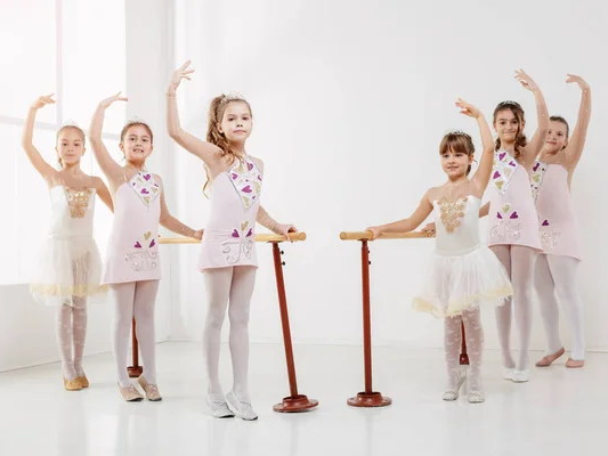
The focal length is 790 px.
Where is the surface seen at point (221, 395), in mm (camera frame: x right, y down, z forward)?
(-354, 720, 3387)

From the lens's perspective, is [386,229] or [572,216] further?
[572,216]

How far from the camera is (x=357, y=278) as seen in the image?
18.7 feet

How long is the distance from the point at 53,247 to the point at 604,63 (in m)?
3.67

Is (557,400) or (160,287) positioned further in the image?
(160,287)

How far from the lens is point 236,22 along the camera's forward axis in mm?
6131

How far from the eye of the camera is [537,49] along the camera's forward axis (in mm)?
5330

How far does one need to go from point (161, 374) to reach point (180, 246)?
194 cm

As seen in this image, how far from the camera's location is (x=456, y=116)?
18.1 ft

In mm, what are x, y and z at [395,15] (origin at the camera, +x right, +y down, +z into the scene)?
(657, -1531, 5659)

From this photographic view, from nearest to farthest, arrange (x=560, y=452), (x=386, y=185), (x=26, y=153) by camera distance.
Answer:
(x=560, y=452)
(x=26, y=153)
(x=386, y=185)

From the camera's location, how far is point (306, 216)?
19.2 ft

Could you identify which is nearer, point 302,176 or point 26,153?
point 26,153

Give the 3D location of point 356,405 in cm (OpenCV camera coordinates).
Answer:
(23, 78, 347)

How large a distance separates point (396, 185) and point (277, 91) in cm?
118

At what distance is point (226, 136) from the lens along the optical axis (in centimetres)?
340

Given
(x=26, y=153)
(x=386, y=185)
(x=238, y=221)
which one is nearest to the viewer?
(x=238, y=221)

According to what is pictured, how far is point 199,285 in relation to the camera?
20.4ft

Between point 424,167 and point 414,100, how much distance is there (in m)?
0.48

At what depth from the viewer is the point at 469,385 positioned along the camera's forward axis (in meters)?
3.62

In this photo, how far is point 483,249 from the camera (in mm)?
3669

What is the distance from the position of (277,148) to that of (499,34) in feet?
5.86

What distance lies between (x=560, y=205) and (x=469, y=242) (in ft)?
4.08
